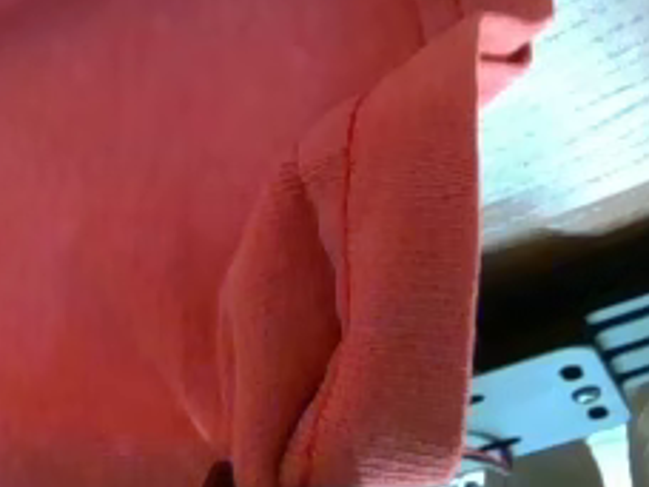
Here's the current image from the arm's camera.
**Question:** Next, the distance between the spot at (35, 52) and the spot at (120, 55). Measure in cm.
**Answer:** Roughly 1.6 cm.

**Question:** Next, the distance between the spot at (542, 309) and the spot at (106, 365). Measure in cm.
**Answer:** Roughly 14.9 cm.

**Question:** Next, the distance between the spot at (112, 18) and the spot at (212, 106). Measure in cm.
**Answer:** Roughly 2.5 cm.

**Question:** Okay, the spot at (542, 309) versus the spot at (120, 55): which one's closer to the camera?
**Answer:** The spot at (120, 55).

